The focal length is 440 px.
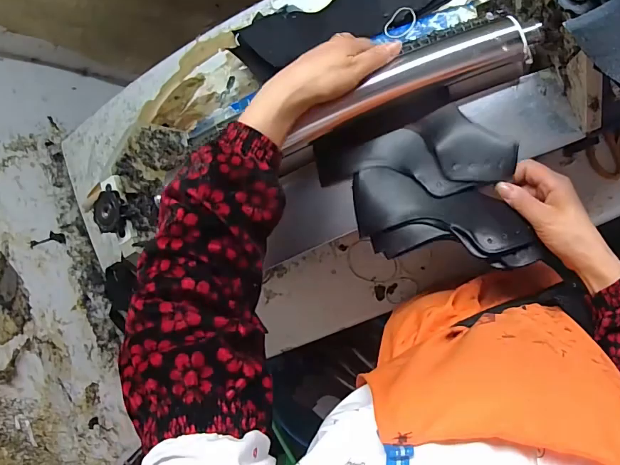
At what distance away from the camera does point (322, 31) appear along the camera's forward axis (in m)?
0.550

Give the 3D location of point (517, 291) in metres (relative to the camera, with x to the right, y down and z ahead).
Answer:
(0.232, 0.066, 0.449)

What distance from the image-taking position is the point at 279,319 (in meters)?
0.671

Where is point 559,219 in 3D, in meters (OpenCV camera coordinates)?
(0.227, -0.015, 0.356)

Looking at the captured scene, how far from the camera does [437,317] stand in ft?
1.420

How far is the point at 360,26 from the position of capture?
543mm

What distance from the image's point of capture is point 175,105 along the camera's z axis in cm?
65.2

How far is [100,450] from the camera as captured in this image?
2.045 feet

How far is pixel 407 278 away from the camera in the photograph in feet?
2.010

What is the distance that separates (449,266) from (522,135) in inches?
9.66

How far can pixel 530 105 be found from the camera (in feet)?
1.299

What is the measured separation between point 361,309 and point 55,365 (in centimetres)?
53.0

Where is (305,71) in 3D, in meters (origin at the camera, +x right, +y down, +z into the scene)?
(-0.009, -0.137, 0.359)

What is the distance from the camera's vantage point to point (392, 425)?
0.218m
